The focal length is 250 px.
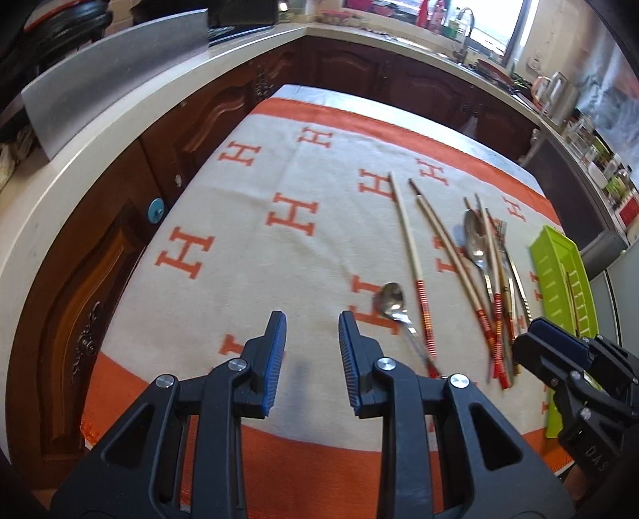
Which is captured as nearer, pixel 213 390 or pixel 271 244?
pixel 213 390

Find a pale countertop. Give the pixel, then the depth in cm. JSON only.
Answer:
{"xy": [120, 120], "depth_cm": 16.5}

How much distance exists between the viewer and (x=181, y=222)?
0.217 meters

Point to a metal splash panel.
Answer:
(100, 76)

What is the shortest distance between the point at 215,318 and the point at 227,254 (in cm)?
5.8

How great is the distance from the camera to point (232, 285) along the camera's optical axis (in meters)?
0.190

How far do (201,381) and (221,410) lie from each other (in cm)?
2.0

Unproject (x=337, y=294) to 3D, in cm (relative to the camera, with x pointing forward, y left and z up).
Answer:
(19.7, -2.0, -3.6)

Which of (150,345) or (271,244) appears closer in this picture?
(150,345)

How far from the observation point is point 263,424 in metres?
0.135

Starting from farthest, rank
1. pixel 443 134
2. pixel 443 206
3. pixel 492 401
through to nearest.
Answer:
1. pixel 443 134
2. pixel 443 206
3. pixel 492 401

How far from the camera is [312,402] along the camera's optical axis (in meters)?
0.148

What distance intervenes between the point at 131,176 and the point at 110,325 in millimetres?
182

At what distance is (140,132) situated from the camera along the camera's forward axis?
0.663ft

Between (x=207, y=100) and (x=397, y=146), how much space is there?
12.63 inches

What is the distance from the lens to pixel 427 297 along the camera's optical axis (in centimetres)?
20.4

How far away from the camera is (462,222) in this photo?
0.867 ft

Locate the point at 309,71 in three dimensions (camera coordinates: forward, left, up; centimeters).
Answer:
(77.9, 1.5, 70.6)

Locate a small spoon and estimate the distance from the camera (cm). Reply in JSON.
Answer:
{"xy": [393, 300], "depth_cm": 19.1}

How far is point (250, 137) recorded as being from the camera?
0.992ft
